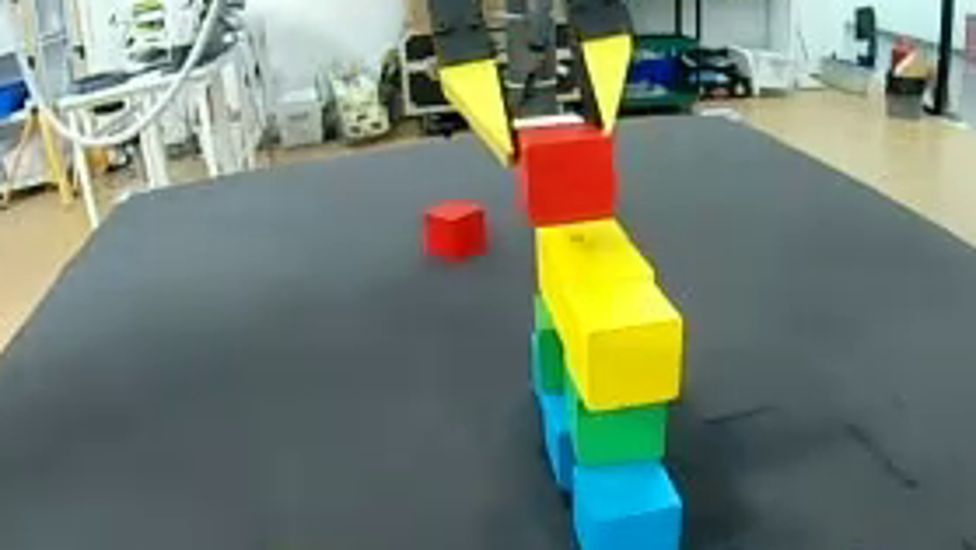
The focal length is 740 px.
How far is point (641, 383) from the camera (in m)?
0.228
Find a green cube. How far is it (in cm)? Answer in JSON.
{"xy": [613, 436], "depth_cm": 24.3}
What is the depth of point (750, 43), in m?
4.607
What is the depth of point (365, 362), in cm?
36.9
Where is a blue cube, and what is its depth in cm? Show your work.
Position in the image: (627, 513)
Edge pixels: (575, 521), (680, 521)
Apparent size = 680 - 575 = 105 px
True size ≈ 3.4 cm
Depth = focal length · true size / apparent size = 740 · 3.4 / 105 = 24.0 cm
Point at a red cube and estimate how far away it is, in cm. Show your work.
Position in the image: (564, 162)
Edge pixels: (561, 128), (572, 222)
Apparent size = √((572 - 561)² + (222 - 128)²) = 95 px
True size ≈ 3.2 cm
Depth = focal length · true size / apparent size = 740 · 3.2 / 95 = 24.9 cm
